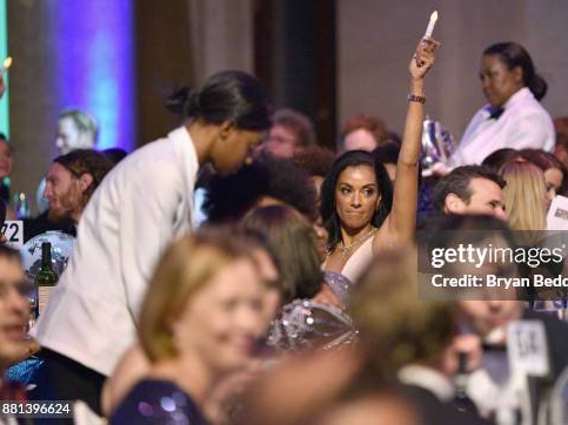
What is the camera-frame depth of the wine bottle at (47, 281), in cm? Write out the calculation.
Opposite edges: (42, 243), (45, 305)
Actual span across the view: about 27.3 cm
Apparent span = sqrt((45 - 42)^2 + (305 - 243)^2) = 62 px
Focal length: about 2510 px
Depth = focal length * actual span / apparent span = 2510 * 27.3 / 62 = 1105.2 cm
